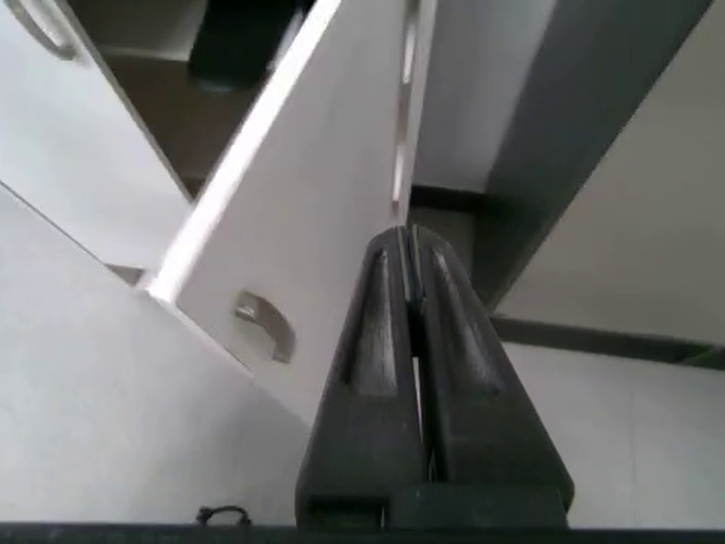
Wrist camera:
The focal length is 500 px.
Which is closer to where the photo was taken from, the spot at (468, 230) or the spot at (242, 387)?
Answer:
the spot at (242, 387)
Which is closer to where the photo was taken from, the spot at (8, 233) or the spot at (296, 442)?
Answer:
the spot at (296, 442)
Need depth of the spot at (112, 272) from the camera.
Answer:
roughly 1.057 metres
